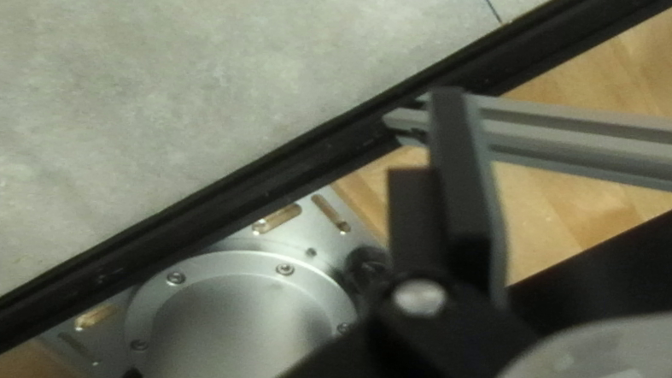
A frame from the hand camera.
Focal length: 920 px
Find the depth of pixel <168, 40>. Round it. Write numbers in words.
Answer: forty centimetres
Kindly provide the distance between pixel <317, 150> and pixel <376, 227>. Round it. Write numbers in words.
Answer: six centimetres
depth from camera for pixel <317, 150>
Round it. Write numbers in words.
Answer: forty-three centimetres
Find the distance between pixel <300, 117> and the camera. Round it. Write numbers in words.
Answer: forty-three centimetres
Is pixel <376, 227> more distant from the camera than 30 centimetres? Yes or no?
Answer: yes
